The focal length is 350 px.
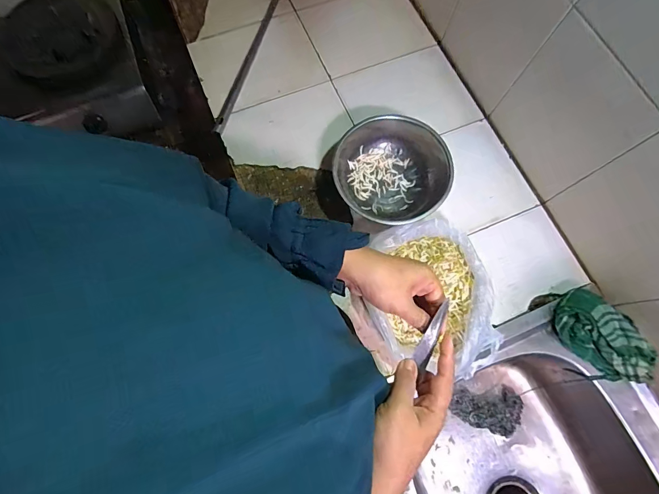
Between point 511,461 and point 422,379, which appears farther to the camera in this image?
point 511,461

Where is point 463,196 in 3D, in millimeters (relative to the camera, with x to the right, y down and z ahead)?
(241, -94, 629)

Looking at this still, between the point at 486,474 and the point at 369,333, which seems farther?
the point at 486,474

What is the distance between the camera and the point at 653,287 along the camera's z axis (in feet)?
1.770

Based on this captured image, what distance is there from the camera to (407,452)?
319 millimetres

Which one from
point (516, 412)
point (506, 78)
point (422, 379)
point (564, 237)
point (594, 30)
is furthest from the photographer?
point (516, 412)

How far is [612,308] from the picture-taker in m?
0.575

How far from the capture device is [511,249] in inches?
24.31

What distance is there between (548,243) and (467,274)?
0.184 meters

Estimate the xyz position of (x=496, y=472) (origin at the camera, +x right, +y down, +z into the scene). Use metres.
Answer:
(0.311, 0.418, 0.677)

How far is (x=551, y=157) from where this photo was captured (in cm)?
57.6

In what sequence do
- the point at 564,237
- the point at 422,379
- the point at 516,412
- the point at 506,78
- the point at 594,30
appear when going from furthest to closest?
1. the point at 516,412
2. the point at 564,237
3. the point at 506,78
4. the point at 594,30
5. the point at 422,379

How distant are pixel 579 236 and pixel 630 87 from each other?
0.235m

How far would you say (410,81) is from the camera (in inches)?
30.55

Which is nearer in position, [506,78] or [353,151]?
[506,78]

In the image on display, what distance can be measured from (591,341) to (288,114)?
0.662m

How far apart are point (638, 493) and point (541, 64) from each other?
74.5 centimetres

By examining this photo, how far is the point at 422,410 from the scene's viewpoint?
1.149 feet

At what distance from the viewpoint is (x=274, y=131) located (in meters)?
0.730

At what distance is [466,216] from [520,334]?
0.695ft

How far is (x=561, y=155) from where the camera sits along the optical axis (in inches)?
22.28

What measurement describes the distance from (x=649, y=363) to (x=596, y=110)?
0.393m

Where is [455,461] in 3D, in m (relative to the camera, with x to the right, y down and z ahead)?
(0.239, 0.405, 0.685)
